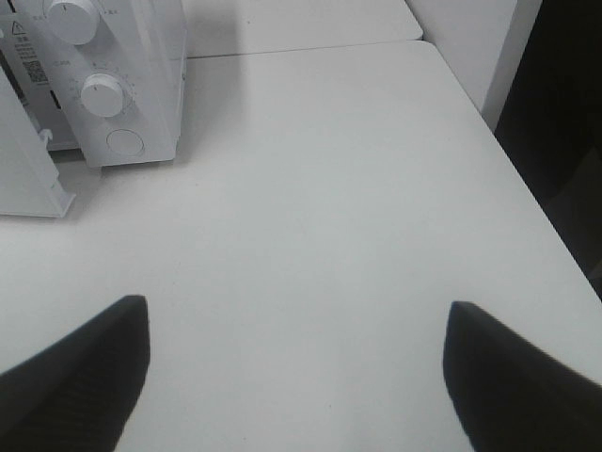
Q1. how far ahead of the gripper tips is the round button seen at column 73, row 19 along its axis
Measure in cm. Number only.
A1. 30.9

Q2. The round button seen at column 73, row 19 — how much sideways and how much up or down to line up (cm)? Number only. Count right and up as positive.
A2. [-17.4, +7.8]

